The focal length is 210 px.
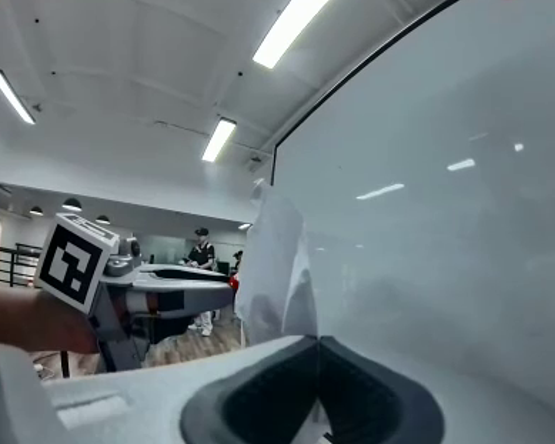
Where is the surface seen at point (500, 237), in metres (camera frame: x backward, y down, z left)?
(-0.169, 0.017, -0.256)

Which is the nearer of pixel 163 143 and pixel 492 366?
pixel 492 366

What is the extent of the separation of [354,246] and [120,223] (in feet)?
18.503

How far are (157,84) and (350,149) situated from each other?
12.865ft

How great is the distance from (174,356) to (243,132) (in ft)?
12.846

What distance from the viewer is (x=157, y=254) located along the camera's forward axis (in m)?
5.036

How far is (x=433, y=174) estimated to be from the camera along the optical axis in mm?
267

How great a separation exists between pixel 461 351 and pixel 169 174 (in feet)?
16.096

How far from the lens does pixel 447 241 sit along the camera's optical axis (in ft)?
0.773

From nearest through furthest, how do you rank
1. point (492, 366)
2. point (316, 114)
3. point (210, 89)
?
point (492, 366)
point (316, 114)
point (210, 89)

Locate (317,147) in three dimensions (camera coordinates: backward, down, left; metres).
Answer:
(-0.607, -0.220, -0.113)

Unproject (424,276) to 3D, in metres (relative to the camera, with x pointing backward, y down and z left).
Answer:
(-0.260, 0.080, -0.210)

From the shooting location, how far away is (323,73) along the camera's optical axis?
8.397 feet

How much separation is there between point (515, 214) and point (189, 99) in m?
4.198

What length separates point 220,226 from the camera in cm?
515.9

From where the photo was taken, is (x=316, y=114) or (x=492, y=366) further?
(x=316, y=114)

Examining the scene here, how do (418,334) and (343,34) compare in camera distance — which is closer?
(418,334)

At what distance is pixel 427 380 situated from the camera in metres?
0.216

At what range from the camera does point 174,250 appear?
520.8 centimetres

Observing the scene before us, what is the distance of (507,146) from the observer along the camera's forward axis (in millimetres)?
166

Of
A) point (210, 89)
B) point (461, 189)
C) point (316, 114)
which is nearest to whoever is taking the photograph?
point (461, 189)

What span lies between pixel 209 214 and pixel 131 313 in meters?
4.717

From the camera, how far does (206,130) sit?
4.136 m
